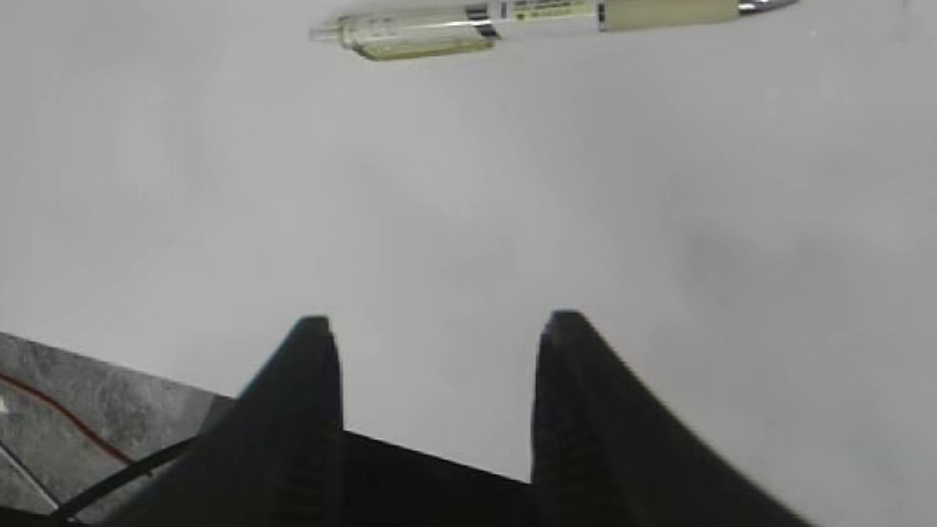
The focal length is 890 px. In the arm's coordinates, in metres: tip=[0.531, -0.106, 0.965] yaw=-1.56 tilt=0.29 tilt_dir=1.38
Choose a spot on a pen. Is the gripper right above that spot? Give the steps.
Pen: at (460, 28)
Going straight down, the gripper lands at: (579, 39)
Offset right in the picture ≈ -0.036 m
Offset up in the picture ≈ 0.003 m
Picture right, in the arm's axes = (cos(yaw), sin(yaw)) = (cos(-1.56), sin(-1.56)) = (0.011, -1.000)
Picture up, in the arm's axes = (-sin(yaw), cos(yaw)) = (1.000, 0.011)
Move = offset right * picture right + offset up * picture up = -0.036 * (0.011, -1.000) + 0.003 * (1.000, 0.011) = (0.003, 0.036) m
Goal = tip + move = (0.531, -0.106) + (0.003, 0.036) = (0.534, -0.070) m
Distance to move = sqrt(0.003^2 + 0.036^2) = 0.036 m
Lined up (within 0.02 m)? 0.036 >= 0.02, so no
